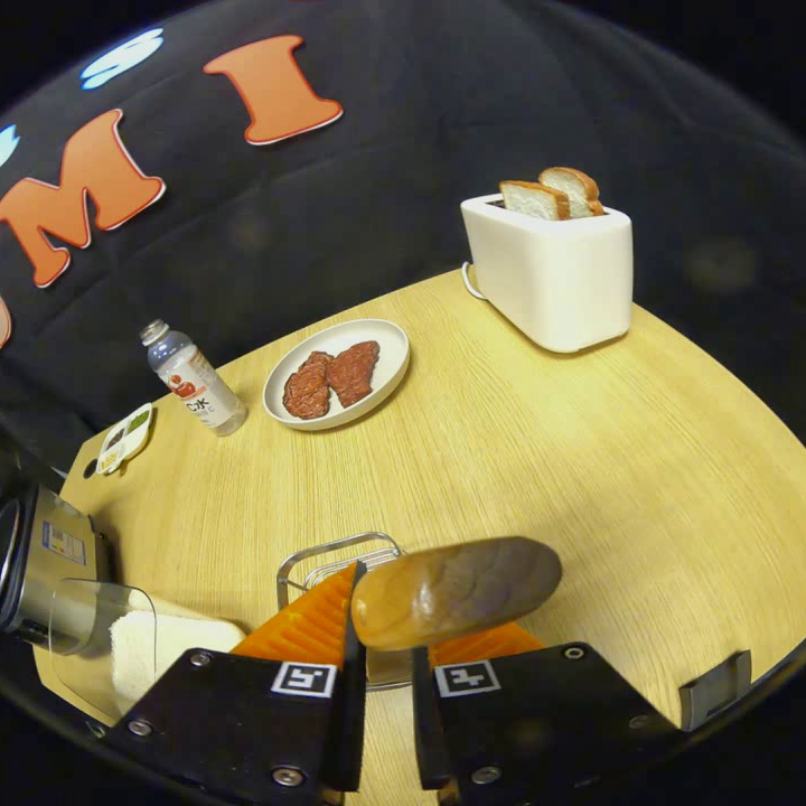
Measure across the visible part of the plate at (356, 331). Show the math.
Real size ≈ 20.6 cm
Edge pixels: (266, 411), (408, 340)
Size in pixels = √((408 − 266)² + (411 − 340)²) = 159 px
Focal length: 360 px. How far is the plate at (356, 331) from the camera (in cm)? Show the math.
Depth = focal length × real size / size in pixels = 360 × 20.6 / 159 = 46.6 cm
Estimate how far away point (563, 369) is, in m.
0.330
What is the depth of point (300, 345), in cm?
51.1
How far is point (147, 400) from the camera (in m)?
0.700
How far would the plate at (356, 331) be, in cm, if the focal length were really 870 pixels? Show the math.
Depth = focal length × real size / size in pixels = 870 × 20.6 / 159 = 112.7 cm
